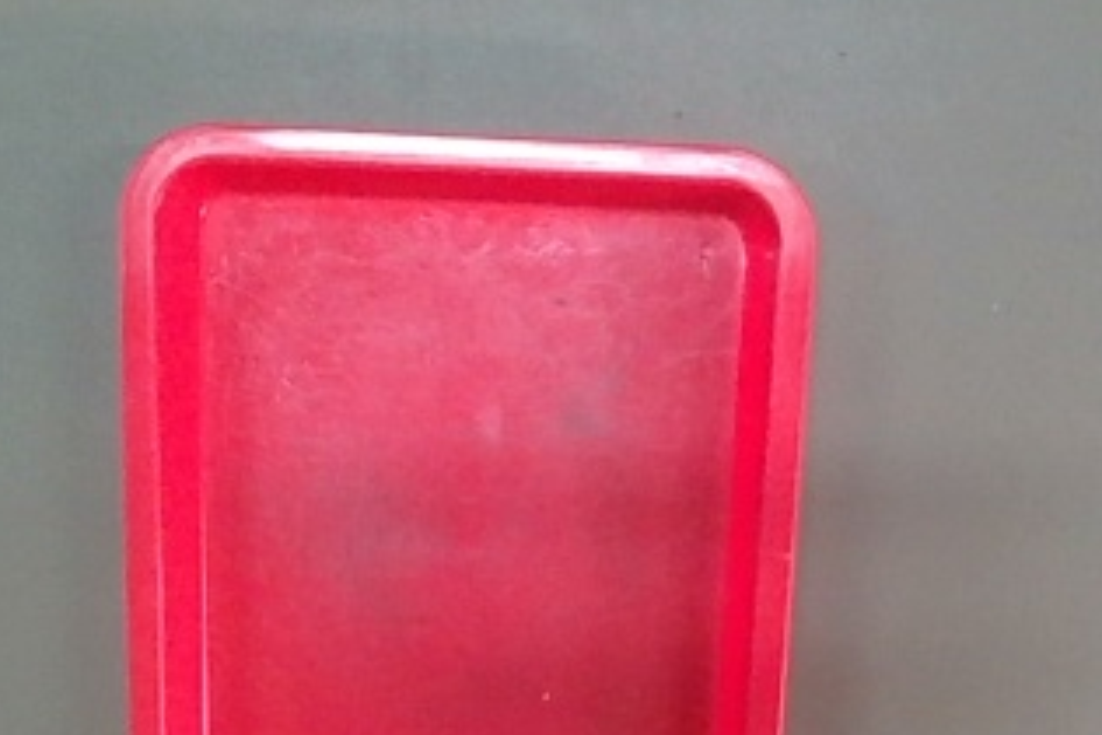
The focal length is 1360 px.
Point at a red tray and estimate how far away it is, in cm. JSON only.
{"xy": [470, 390], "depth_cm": 55.2}
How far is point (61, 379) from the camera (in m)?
0.552
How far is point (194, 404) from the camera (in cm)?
54.8
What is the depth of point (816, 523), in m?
0.565
